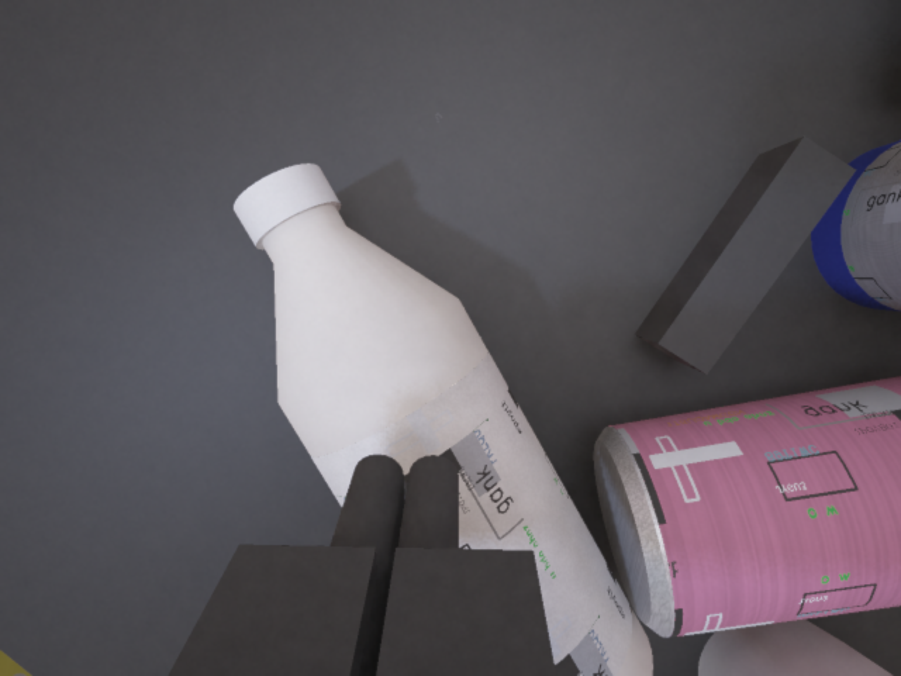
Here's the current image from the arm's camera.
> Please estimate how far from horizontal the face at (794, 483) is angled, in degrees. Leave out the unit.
38
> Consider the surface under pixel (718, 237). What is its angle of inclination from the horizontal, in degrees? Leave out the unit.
90
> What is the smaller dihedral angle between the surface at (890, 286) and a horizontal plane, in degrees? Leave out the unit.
90
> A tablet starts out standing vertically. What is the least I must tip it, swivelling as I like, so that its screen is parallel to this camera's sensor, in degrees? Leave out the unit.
82
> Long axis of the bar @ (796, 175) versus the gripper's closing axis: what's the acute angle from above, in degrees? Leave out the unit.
59
